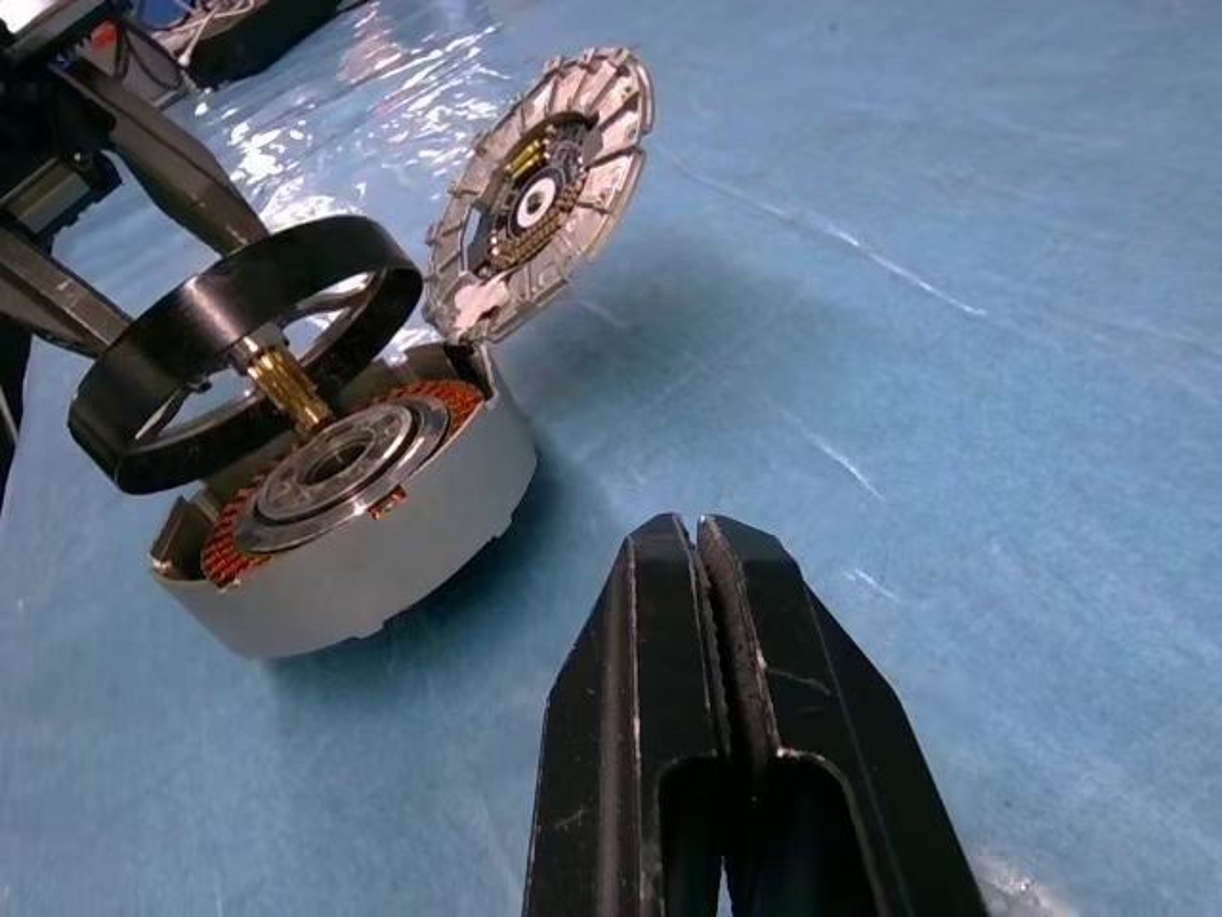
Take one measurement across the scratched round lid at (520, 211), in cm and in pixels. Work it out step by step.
Real size ≈ 8.8 cm
Edges: (426, 314), (647, 76)
Apparent size = √((647 − 426)² + (314 − 76)²) = 325 px
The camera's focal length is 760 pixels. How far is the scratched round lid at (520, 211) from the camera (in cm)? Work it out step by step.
Distance from the camera = focal length × real size ÷ apparent size = 760 × 8.8 ÷ 325 = 20.6 cm
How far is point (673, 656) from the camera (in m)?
0.069
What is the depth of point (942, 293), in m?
0.205
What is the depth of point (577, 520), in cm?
19.4
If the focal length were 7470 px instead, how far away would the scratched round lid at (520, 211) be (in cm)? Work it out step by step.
Distance from the camera = focal length × real size ÷ apparent size = 7470 × 8.8 ÷ 325 = 202.3 cm
